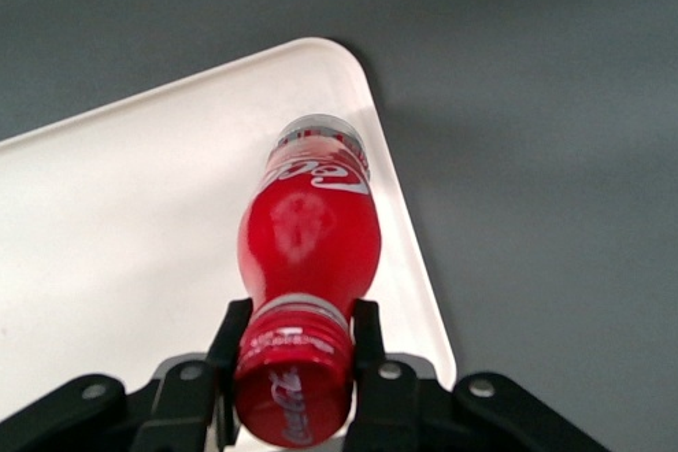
<question>whats closer to the camera the bottle or the red round cap
A. the bottle
B. the red round cap</question>
<answer>B</answer>
<question>Determine the physical width of the red round cap.
A. 2.5 cm
B. 16.3 cm
C. 4.7 cm
D. 8.7 cm</question>
<answer>A</answer>
